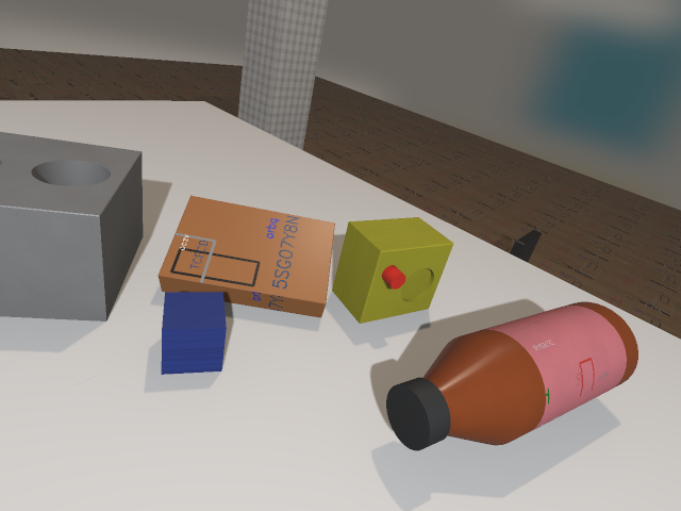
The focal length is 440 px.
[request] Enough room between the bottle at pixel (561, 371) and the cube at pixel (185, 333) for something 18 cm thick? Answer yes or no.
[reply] No
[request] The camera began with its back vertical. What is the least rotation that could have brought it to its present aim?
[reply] 29°
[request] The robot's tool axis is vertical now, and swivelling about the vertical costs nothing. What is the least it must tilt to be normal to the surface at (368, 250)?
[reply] 90°
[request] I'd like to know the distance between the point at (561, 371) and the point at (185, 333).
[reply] 19 cm
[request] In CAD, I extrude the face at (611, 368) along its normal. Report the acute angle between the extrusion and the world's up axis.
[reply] 63°
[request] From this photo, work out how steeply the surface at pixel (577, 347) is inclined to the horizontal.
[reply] 27°
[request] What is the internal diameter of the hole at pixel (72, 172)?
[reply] 4 cm
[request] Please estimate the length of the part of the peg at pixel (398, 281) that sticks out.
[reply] 1 cm
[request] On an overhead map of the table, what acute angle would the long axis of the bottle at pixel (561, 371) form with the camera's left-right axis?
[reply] 31°
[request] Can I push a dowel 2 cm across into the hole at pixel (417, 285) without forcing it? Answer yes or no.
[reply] Yes
